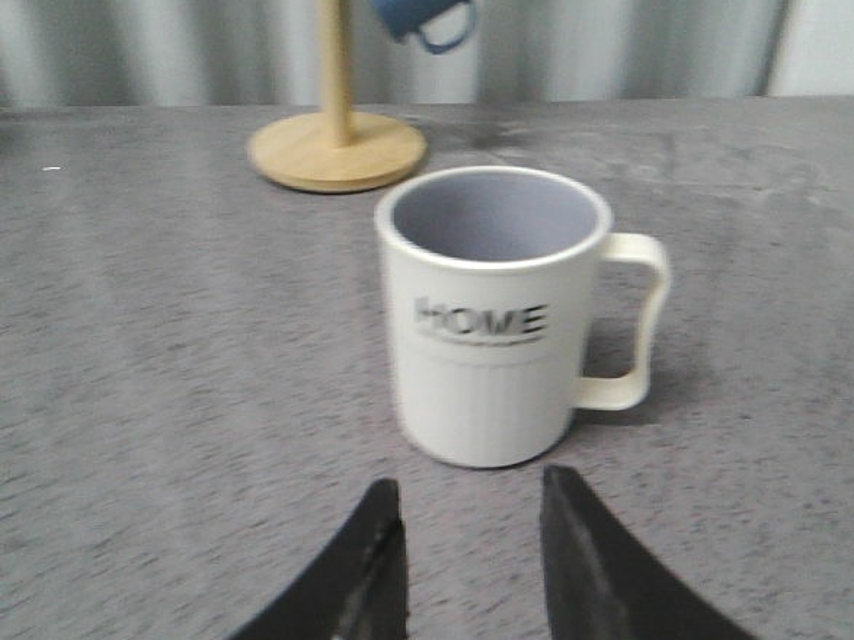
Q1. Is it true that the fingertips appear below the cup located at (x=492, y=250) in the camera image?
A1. Yes.

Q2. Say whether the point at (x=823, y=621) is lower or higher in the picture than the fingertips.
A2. In the picture, the point at (x=823, y=621) appears lower than the fingertips.

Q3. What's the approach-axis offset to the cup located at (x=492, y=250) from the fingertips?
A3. That'd be 7.8 inches.

